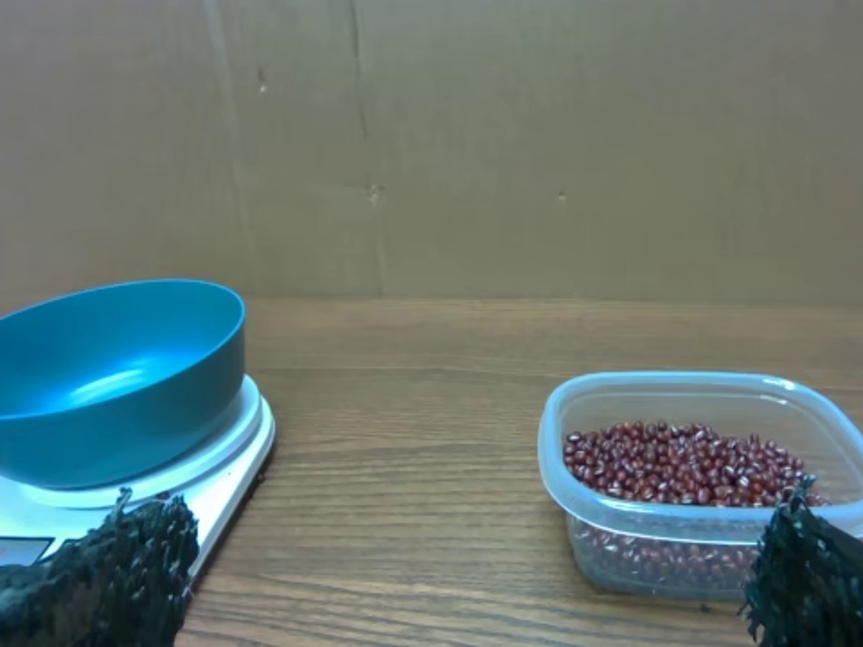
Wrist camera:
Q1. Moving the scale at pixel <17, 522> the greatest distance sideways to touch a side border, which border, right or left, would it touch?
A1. Right.

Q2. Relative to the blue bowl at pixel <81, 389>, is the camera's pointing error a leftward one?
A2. No.

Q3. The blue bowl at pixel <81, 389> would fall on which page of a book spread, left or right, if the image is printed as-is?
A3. Left.

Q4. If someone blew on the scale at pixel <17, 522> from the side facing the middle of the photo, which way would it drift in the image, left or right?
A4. Left.

